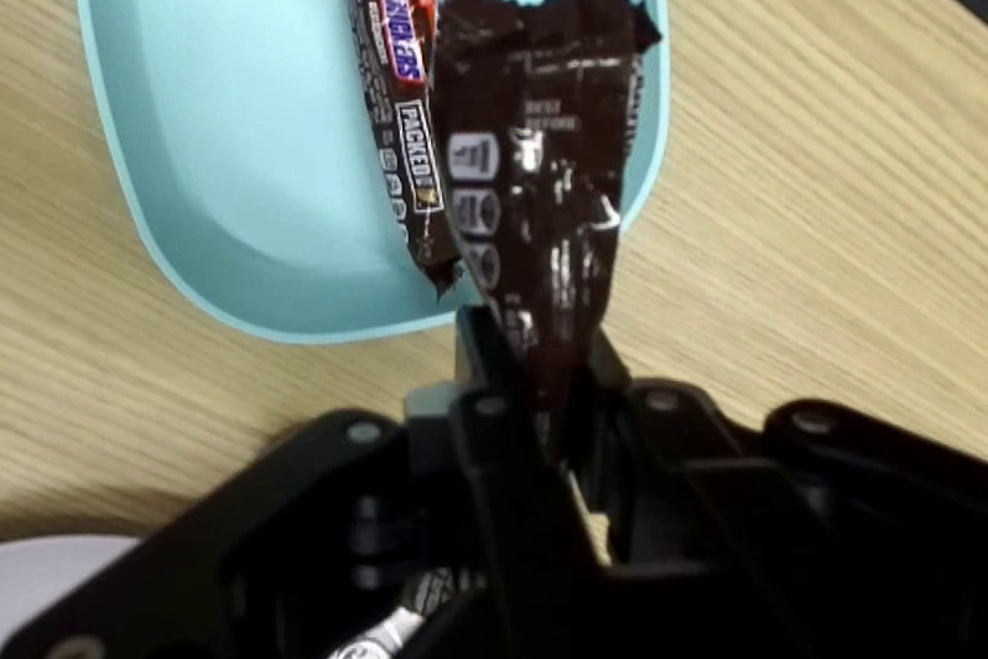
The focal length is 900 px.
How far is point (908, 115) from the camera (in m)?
0.361
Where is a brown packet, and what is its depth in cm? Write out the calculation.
Position in the image: (537, 63)
Edges: (447, 181), (620, 215)
Size in pixels = sqrt((620 - 447)^2 + (215 - 181)^2) = 176 px
Physical size ≈ 2.7 cm
Depth = focal length * physical size / size in pixels = 900 * 2.7 / 176 = 13.8 cm
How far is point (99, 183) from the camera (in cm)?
31.4
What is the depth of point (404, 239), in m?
0.334
